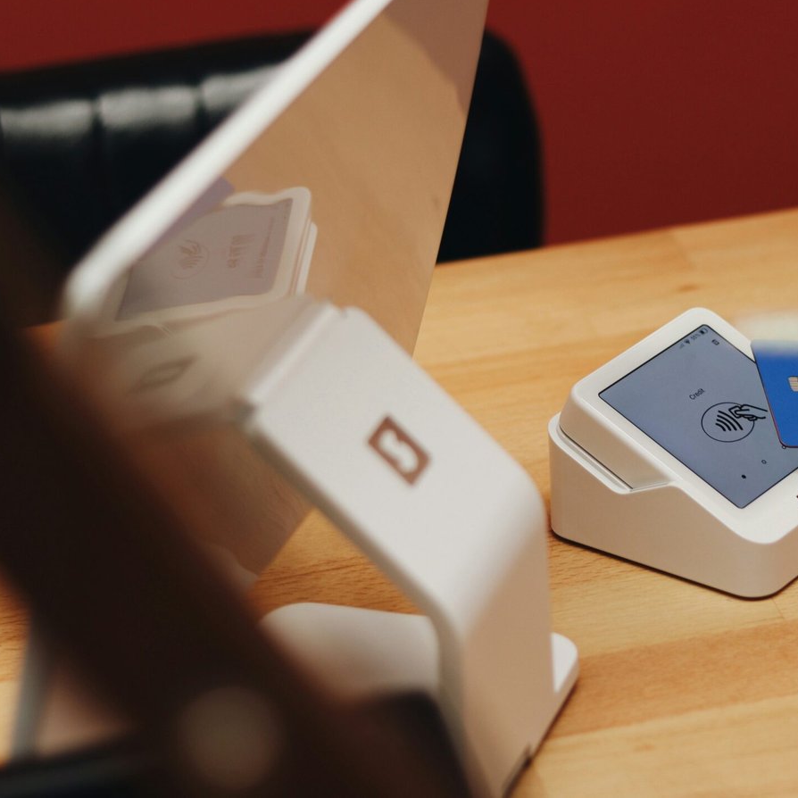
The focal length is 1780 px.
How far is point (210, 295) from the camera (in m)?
0.43
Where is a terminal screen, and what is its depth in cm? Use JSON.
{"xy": [709, 414], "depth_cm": 58.1}
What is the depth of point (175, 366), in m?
0.42
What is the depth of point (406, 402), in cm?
47.5
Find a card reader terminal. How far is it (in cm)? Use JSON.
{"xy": [701, 466], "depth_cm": 56.1}
